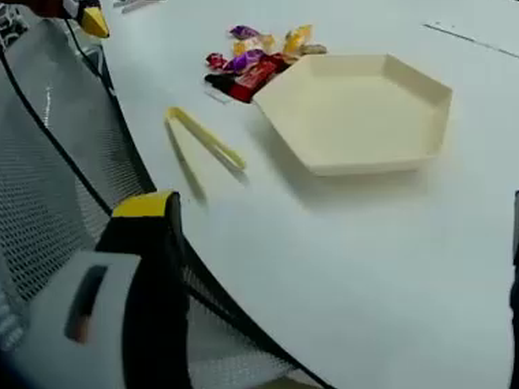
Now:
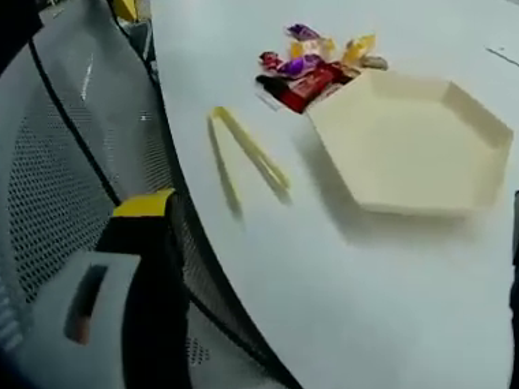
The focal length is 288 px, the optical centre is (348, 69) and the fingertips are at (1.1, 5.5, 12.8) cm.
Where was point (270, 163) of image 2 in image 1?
[226, 149]
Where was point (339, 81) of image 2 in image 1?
[280, 69]
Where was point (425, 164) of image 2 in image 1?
[370, 129]
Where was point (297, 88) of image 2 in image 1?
[242, 80]
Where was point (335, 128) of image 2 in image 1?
[282, 111]
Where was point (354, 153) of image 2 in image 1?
[302, 129]
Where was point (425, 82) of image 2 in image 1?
[362, 58]
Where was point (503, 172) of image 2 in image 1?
[445, 125]
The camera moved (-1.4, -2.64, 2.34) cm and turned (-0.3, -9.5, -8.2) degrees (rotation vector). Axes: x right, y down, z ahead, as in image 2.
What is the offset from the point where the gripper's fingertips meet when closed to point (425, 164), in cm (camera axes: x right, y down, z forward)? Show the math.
In image 1: (370, 129)
Lens distortion: too large to triangulate
Estimated depth ≈ 26.8 cm
Right of the camera ≈ 7.7 cm
Down from the camera ≈ 9.5 cm
Offset = (right, down, depth) - fingertips = (7.7, 9.5, 26.8) - (1.1, 5.5, 12.8) = (6.6, 4.0, 14.0) cm
Between the fingers? no
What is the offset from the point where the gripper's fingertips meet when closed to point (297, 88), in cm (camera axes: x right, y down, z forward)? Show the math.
In image 1: (242, 80)
Lens distortion: small
Corrected for the turn = (242, 80) rotated by (0.3, 9.5, 8.2) degrees = (293, 67)
Disparity in y = 67 - 88 = -21 px
Pixels from centre = 67 - 69 = -2 px
Depth = (focal length * move down - pixels from centre * move ahead) / disparity = (288 * (-2.64) - (-2) * 2.34) / (-21) = (-760.32 - (-4.68)) / (-21) = -755.64 / (-21) = 36.0 cm
Right of the camera = (x - centre x) * depth / focal length = (297 - 348) * 36.0 / 288 = -6.4 cm
Down from the camera = (y - centre y) * depth / focal length = (88 - 69) * 36.0 / 288 = 2.4 cm
Offset = (right, down, depth) - fingertips = (-6.4, 2.4, 36.0) - (1.1, 5.5, 12.8) = (-7.5, -3.1, 23.2) cm
Between the fingers? no
